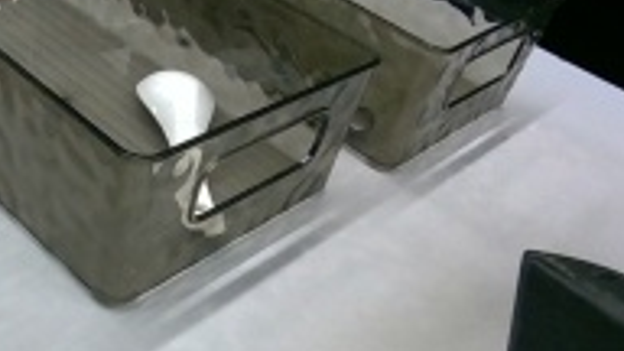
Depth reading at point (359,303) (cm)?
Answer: 31.6 centimeters
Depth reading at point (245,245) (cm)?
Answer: 32.3 centimeters
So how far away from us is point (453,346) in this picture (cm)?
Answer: 31.2 centimeters
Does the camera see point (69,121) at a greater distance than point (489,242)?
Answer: no
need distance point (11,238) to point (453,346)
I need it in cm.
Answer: 19.5 centimeters
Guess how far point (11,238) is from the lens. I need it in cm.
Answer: 28.2 centimeters
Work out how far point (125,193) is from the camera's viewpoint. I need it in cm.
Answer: 23.5 centimeters
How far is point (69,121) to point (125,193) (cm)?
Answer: 3.2 centimeters
